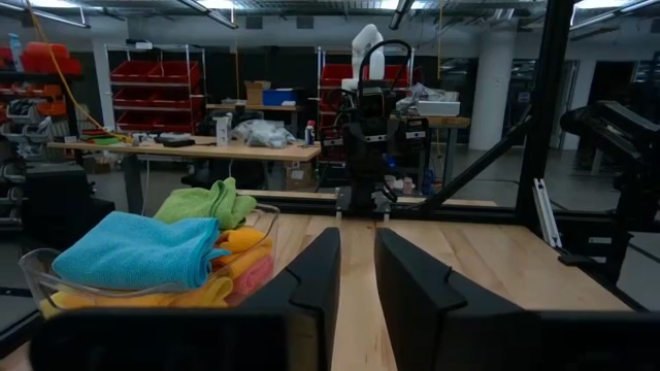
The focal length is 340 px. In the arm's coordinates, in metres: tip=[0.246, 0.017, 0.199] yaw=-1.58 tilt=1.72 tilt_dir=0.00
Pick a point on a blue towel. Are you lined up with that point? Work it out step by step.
Blue towel: pixel (138, 253)
Spot straight below the gripper: below the image
Error right in the image ≈ -0.187 m
Error up in the image ≈ 0.183 m
Image right, in the arm's axes = (cos(yaw), sin(yaw)) = (cos(-1.58), sin(-1.58)) = (-0.009, -1.000)
Image up, in the arm's axes = (-sin(yaw), cos(yaw)) = (1.000, -0.009)
Move = error right * image right + error up * image up = -0.187 * (-0.009, -1.000) + 0.183 * (1.000, -0.009) = (0.185, 0.185) m
New position = tip + move = (0.246, 0.017) + (0.185, 0.185) = (0.431, 0.202) m
Length of the move = sqrt(0.185^2 + 0.185^2) = 0.262 m
Lined up (within 0.02 m)? 0.262 >= 0.02, so no
